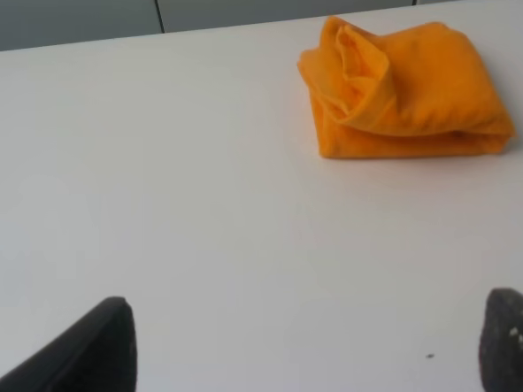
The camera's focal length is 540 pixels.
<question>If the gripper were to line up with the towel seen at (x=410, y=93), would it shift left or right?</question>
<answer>right</answer>
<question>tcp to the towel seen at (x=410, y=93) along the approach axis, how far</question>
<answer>39.2 cm</answer>
